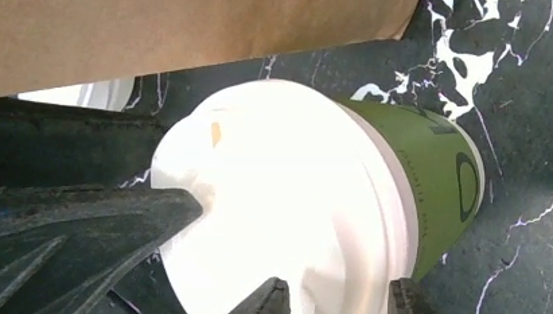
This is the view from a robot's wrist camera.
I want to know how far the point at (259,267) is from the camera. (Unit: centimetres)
Its depth is about 16.1cm.
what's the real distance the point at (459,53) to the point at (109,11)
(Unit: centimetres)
Close to 16.3cm.
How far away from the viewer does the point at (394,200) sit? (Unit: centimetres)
About 14.6cm.
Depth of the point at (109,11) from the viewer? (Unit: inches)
Depth: 5.1in.
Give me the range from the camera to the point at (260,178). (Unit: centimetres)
It's about 15.6cm away.
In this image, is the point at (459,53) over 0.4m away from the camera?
no
